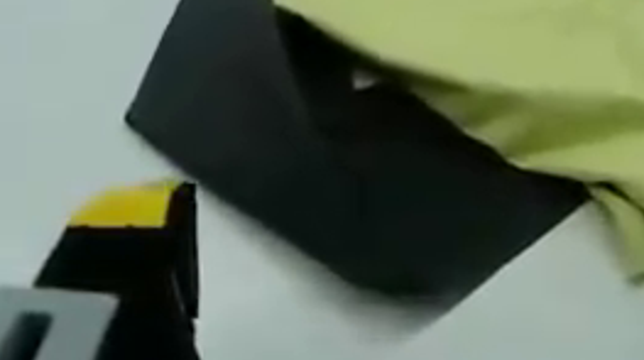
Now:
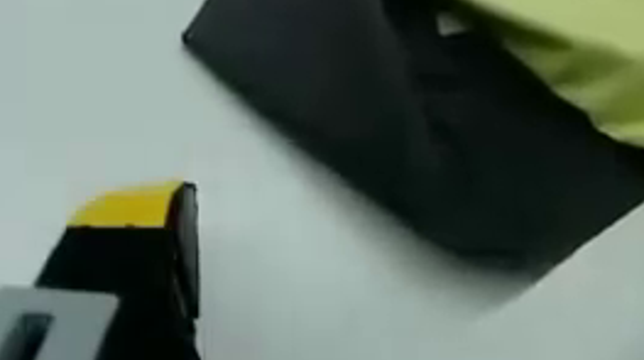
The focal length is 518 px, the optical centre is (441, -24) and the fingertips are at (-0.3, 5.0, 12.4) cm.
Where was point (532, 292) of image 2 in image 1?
[445, 321]
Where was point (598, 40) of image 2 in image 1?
[502, 80]
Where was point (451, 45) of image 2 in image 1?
[364, 97]
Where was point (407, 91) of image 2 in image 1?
[316, 144]
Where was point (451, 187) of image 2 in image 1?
[360, 228]
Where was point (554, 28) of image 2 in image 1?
[458, 75]
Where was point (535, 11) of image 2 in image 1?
[441, 59]
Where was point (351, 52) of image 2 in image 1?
[268, 116]
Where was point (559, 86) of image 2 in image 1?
[468, 126]
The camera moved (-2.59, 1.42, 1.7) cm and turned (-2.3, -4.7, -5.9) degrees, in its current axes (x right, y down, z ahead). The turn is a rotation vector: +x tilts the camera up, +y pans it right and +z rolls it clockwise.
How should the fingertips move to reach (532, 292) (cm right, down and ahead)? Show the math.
In image 1: (445, 321)
Lens distortion: too large to triangulate
Estimated depth ≈ 13.7 cm
Right of the camera ≈ 2.8 cm
Down from the camera ≈ 9.8 cm
Offset = (right, down, depth) - fingertips = (2.8, 9.8, 13.7) - (-0.3, 5.0, 12.4) = (3.1, 4.8, 1.3) cm
Between the fingers? no
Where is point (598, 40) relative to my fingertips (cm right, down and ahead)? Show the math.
In image 1: (502, 80)
Lens distortion: too large to triangulate
Estimated depth ≈ 21.0 cm
Right of the camera ≈ 6.6 cm
Down from the camera ≈ 2.7 cm
Offset = (right, down, depth) - fingertips = (6.6, 2.7, 21.0) - (-0.3, 5.0, 12.4) = (6.9, -2.3, 8.6) cm
Between the fingers? no
